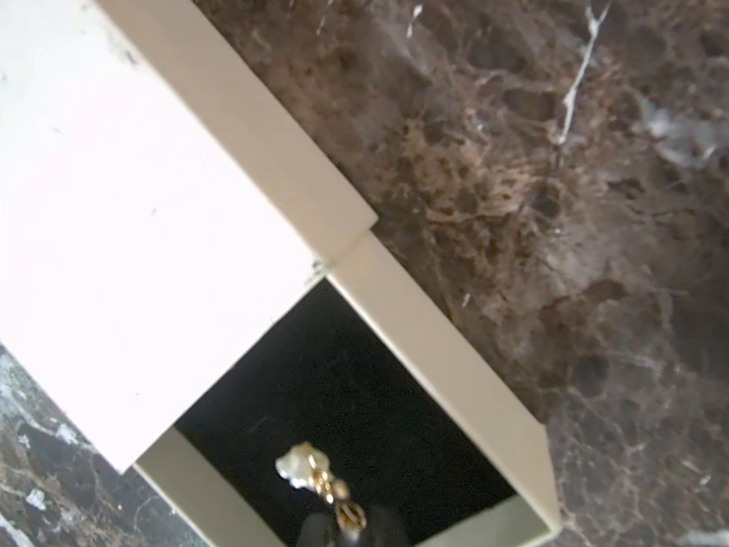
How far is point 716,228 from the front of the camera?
10.5 centimetres

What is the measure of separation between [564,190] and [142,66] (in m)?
0.088

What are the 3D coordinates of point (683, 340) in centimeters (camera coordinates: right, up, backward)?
(7.2, -1.4, -11.4)

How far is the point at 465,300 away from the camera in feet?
0.404

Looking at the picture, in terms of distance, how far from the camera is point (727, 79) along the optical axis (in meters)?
0.096

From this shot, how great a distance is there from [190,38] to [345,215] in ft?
0.158

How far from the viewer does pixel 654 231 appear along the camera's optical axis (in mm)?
108

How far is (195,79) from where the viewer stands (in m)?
0.094

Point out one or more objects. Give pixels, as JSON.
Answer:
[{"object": "earring", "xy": [308, 463]}]

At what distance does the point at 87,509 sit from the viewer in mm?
186

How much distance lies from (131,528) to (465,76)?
0.605 feet

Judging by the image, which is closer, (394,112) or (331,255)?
(331,255)

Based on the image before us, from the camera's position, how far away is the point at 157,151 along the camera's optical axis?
8.9cm

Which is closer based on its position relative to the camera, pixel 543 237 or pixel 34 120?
pixel 34 120

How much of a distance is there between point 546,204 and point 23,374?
0.179 meters

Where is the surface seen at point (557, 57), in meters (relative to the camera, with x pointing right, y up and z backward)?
(0.040, 0.042, -0.102)

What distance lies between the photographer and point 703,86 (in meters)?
0.098
